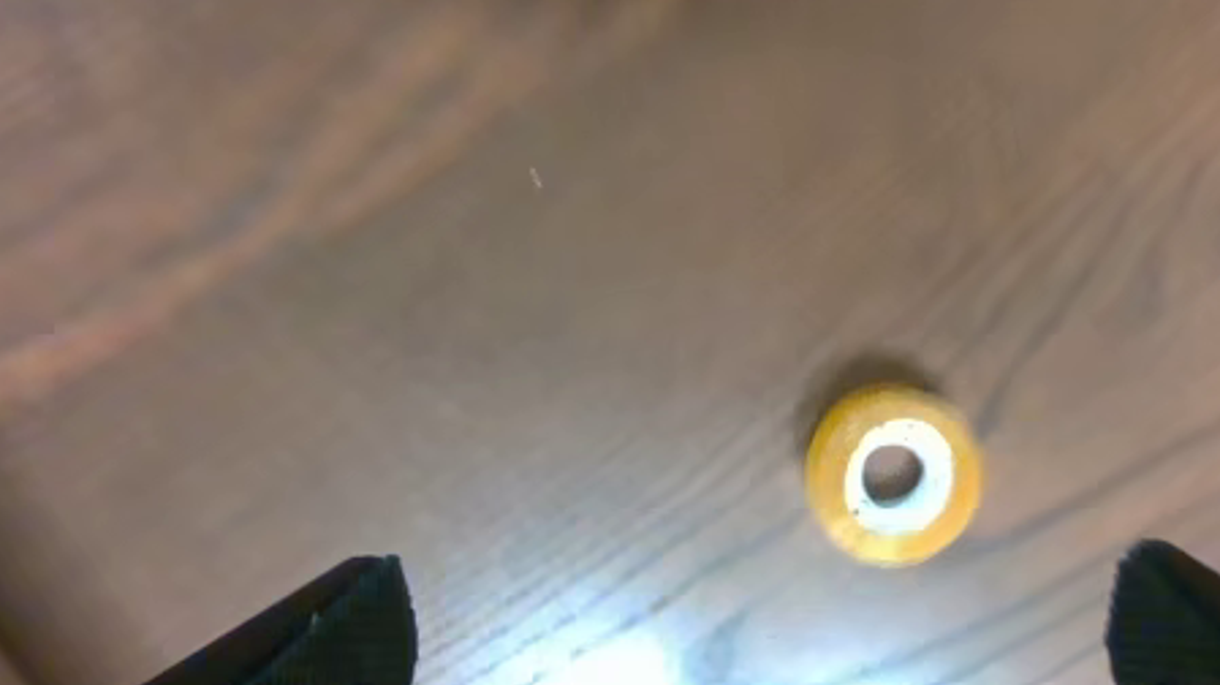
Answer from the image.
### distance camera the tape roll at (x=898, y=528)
28.5 centimetres.

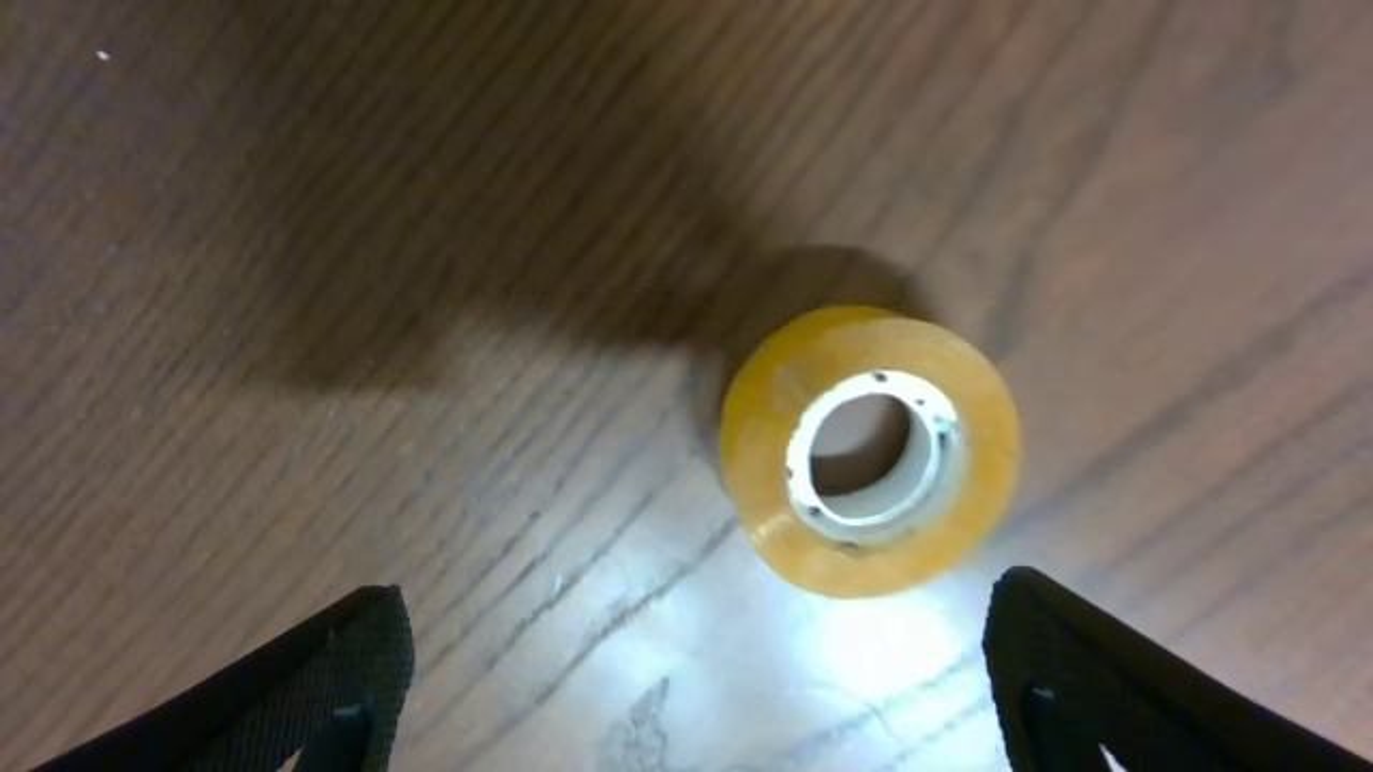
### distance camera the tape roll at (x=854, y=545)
13.3 centimetres.

